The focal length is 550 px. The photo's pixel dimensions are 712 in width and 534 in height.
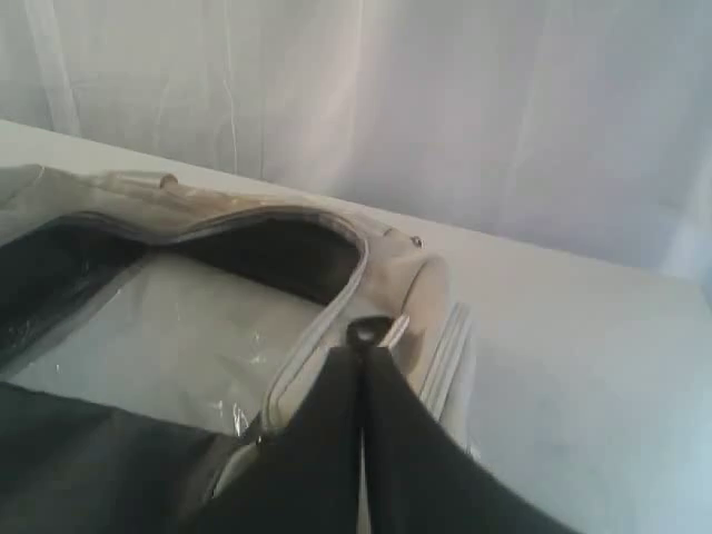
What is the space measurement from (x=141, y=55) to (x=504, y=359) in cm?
74.4

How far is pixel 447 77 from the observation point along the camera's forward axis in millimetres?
782

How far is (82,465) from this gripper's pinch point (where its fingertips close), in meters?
0.272

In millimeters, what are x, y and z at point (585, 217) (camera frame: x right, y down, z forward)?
(340, -40, 814)

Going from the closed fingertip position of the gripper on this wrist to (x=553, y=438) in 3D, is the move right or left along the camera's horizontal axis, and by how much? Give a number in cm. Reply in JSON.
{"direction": "right", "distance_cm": 17.4}

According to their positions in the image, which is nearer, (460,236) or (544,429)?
(544,429)

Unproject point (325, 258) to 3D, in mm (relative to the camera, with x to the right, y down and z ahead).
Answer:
(-27, 13, 491)

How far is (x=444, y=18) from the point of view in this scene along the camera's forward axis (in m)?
0.744

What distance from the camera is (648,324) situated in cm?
64.9

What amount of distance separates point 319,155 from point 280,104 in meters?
0.102

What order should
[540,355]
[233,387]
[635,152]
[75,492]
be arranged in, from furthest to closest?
1. [635,152]
2. [540,355]
3. [233,387]
4. [75,492]

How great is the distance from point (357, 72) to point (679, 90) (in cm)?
42.8

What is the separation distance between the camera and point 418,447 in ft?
0.255

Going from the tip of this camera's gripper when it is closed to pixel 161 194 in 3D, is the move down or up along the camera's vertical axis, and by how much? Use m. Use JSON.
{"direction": "up", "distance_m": 0.082}

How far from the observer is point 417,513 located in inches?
2.41

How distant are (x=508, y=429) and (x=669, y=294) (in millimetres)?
355

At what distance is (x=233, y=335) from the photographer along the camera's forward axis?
47.7 centimetres

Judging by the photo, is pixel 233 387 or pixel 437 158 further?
pixel 437 158

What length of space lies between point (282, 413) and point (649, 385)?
449 millimetres

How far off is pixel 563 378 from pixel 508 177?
0.360 m

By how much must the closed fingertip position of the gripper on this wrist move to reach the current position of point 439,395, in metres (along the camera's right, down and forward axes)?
(0.043, 0.046, 0.169)

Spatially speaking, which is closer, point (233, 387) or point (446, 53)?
point (233, 387)

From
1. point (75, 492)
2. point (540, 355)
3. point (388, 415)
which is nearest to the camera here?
point (388, 415)

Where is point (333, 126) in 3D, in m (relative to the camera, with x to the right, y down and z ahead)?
(-0.035, -0.188, 0.873)

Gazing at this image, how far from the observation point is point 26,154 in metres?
0.851

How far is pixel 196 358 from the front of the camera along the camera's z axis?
45.0 centimetres

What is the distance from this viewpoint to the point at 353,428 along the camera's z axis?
8.6cm
